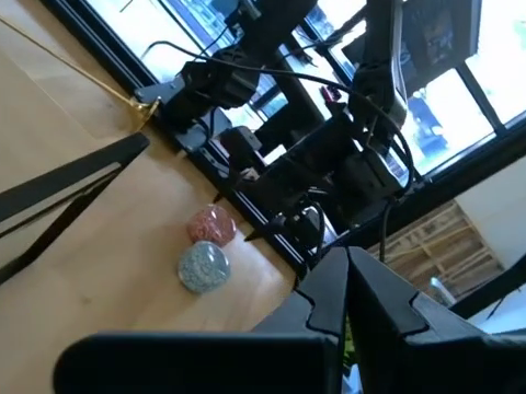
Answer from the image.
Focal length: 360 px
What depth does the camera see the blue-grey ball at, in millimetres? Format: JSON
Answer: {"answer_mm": 432}
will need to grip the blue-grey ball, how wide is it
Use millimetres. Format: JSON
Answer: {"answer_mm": 61}
